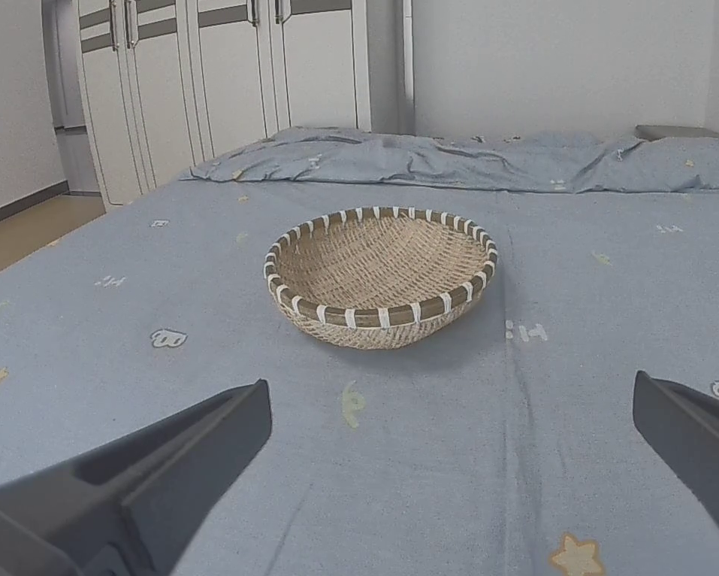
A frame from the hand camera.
Compare the depth of the surface at (335,497) and the surface at (136,79). Which is farther?
[A] the surface at (335,497) [B] the surface at (136,79)
[B]
Which is nearest the camera out of the surface at (448,31) and the surface at (333,64)?
[A] the surface at (333,64) [B] the surface at (448,31)
[A]
the surface at (342,351) or the surface at (390,64) nearer to camera
[A] the surface at (342,351) [B] the surface at (390,64)
[A]
How far is the surface at (192,19) from me, looking through this camera?
[A] 2.68 m [B] 1.34 m
[B]
How far are the surface at (333,64) and the surface at (390,64) from each other?
[A] 0.37 m [B] 0.21 m
[A]
